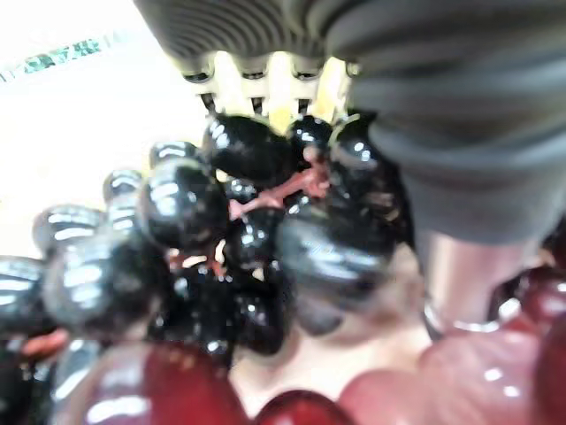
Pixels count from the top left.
Question: Measure how far the point at 398,220 and the point at 77,337 are from each other.
1) 6.5 inches
2) 3.6 inches
Answer: 2) 3.6 inches

Question: Measure how far the point at 98,300 and the point at 45,281 are from each other.
Answer: 0.7 inches.

Question: Measure how far the point at 79,320 and the point at 322,116 are from each other.
1) 2.3 inches
2) 4.0 inches
Answer: 2) 4.0 inches

Question: Tell me the distance from the camera to the point at 79,320.
1) 8.4 inches
2) 2.5 inches
3) 4.6 inches
Answer: 2) 2.5 inches

Question: So how far away from us is the point at 45,281 in this picture?
1) 2.7 inches
2) 1.7 inches
Answer: 1) 2.7 inches

